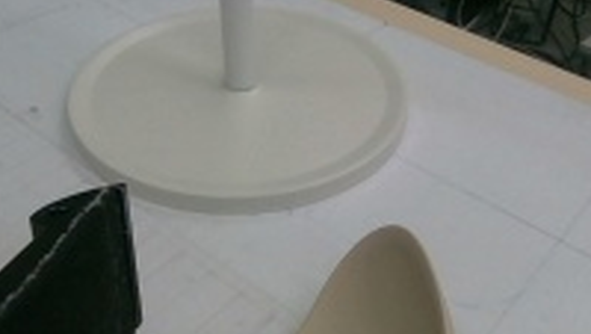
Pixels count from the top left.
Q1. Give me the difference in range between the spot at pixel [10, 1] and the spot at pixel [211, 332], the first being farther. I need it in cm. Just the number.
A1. 23.6

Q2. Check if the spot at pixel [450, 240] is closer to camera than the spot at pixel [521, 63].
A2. Yes

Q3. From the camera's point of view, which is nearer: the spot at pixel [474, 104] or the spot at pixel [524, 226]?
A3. spot at pixel [524, 226]

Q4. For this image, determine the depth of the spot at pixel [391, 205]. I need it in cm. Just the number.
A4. 34.1

